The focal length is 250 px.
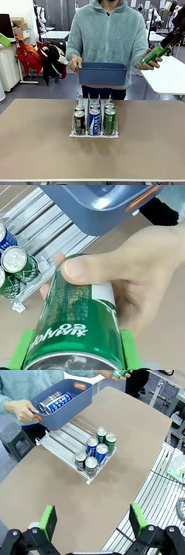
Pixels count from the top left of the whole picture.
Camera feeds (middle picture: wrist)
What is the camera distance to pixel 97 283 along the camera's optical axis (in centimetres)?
18.1

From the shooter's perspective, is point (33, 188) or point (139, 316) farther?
point (33, 188)

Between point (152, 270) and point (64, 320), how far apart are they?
12.5 centimetres

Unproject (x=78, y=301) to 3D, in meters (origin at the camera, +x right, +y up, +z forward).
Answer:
(-0.007, -0.013, 0.139)

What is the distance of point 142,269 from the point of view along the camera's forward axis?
0.214 metres

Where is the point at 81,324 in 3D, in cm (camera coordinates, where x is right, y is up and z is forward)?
(-0.5, -2.2, 11.5)

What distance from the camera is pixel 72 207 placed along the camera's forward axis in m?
0.348

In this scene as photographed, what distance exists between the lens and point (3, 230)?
46.7 cm

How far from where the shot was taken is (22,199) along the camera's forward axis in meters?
0.625

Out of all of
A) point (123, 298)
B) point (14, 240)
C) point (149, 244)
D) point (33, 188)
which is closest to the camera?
point (149, 244)

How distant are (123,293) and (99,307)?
10.7cm

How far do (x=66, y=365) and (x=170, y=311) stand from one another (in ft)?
1.613

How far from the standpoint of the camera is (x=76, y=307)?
0.131 m

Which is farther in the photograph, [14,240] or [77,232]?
[77,232]

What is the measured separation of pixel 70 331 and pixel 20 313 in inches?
19.39

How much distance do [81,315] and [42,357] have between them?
3.2cm

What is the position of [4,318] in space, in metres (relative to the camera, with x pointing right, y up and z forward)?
(-0.209, -0.099, 0.570)

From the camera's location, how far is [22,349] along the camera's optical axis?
12.3 cm

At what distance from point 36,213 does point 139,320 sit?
47.0 centimetres

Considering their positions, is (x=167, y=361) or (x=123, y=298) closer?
(x=123, y=298)

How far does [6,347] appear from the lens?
55.5cm

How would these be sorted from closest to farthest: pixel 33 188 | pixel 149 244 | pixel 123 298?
pixel 149 244, pixel 123 298, pixel 33 188

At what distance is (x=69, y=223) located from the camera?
0.604 meters
